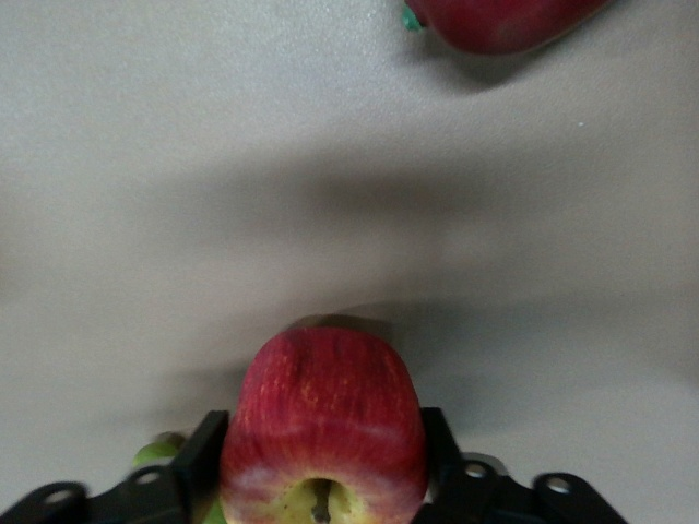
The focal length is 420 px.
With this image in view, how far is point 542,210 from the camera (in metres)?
0.145

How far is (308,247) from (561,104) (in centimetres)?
9.5

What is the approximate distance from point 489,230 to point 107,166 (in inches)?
5.29

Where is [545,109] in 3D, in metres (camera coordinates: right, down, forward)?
(0.061, -0.050, 0.132)

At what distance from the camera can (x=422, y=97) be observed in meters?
0.132

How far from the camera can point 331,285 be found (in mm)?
158

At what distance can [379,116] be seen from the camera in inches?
5.33

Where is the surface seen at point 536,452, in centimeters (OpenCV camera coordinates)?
(8.1, 8.2, 18.6)

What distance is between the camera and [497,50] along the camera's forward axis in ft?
0.314

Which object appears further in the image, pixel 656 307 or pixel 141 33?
pixel 656 307

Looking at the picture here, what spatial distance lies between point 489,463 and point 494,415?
7.0 centimetres

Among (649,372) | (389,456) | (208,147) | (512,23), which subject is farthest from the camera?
(649,372)

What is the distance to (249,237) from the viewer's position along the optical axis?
0.152m

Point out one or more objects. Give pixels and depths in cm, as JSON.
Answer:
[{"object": "apple", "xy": [322, 426], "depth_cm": 11.6}]

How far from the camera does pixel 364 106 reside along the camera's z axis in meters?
0.134

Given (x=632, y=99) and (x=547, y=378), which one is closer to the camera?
(x=632, y=99)

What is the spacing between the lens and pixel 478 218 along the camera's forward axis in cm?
14.7

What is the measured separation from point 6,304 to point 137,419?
0.232ft
